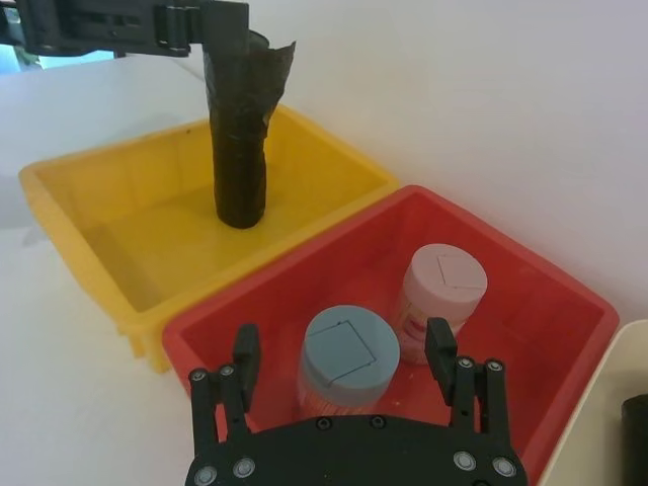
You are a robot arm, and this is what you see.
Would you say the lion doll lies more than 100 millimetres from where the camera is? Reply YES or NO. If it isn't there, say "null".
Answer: null
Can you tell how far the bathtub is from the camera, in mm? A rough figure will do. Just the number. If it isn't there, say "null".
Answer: null
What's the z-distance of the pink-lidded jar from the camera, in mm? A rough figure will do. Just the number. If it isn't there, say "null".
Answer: 244
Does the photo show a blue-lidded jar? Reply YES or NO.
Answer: YES
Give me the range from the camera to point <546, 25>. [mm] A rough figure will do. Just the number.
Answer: 276
